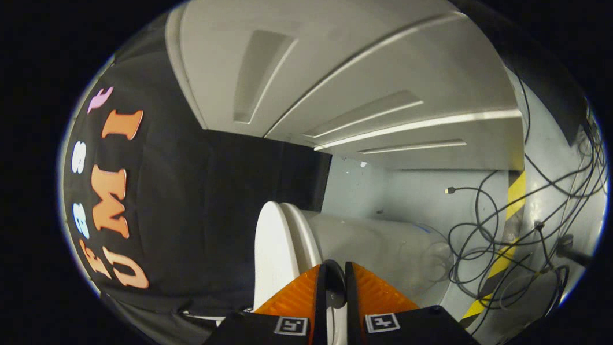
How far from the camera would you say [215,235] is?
888 mm

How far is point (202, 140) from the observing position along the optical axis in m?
0.806

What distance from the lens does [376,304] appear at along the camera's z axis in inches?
2.70

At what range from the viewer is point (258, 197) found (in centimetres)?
95.5

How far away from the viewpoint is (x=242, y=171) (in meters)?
0.896

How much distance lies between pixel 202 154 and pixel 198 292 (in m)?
1.004

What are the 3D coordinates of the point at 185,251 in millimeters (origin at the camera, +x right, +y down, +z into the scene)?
(-707, 470, 818)

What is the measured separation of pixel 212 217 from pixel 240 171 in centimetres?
31.5

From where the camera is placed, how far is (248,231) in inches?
38.12

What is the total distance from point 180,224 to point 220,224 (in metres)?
0.233

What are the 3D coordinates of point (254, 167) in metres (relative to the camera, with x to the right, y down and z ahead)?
(-0.256, -0.035, 0.912)

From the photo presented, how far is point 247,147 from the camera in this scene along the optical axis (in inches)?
34.66

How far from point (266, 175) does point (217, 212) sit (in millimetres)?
339

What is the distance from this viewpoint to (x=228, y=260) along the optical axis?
3.059 ft

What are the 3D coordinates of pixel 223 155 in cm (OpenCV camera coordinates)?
(-40.0, -10.1, 85.1)

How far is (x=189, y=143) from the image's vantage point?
78.3cm

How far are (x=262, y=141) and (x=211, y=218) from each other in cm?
51.6

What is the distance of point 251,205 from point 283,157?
0.327 m
